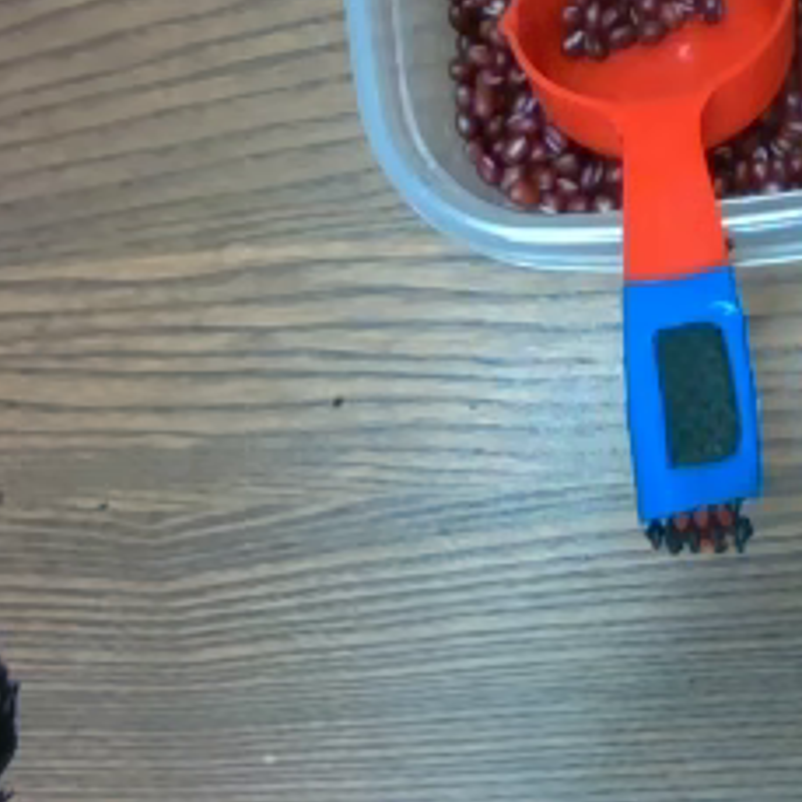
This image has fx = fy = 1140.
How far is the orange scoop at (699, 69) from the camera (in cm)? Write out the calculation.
True size ~ 5.5 cm
Opposite edges: (567, 136), (793, 23)
Size in pixels = sqrt((793 - 567)**2 + (136 - 23)**2) = 253 px
Depth = focal length * true size / size in pixels = 1140 * 5.5 / 253 = 24.8 cm
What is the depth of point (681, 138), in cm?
22.9
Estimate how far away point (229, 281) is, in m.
0.320
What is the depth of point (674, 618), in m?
0.295
